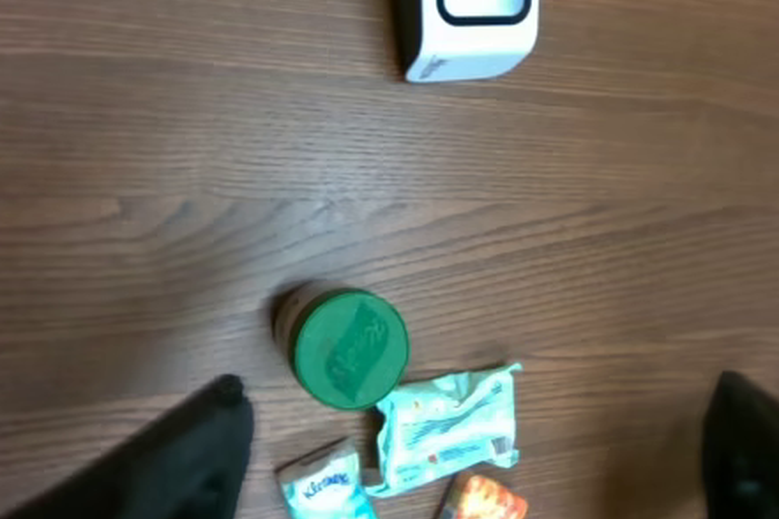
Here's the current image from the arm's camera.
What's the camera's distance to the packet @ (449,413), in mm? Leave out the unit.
399
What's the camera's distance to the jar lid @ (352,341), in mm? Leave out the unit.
319
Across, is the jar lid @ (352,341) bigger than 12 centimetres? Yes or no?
No.
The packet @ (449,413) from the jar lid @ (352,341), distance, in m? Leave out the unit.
0.120
